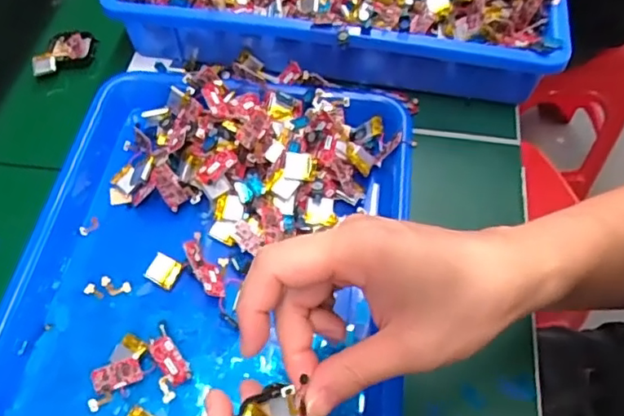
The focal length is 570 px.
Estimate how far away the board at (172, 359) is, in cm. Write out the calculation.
Edges: (154, 338), (183, 383)
True size ≈ 3.2 cm
Size in the image = √((183 − 154)² + (383 − 338)²) = 54 px
Depth = focal length × true size ÷ size in the image = 570 × 3.2 ÷ 54 = 33.8 cm
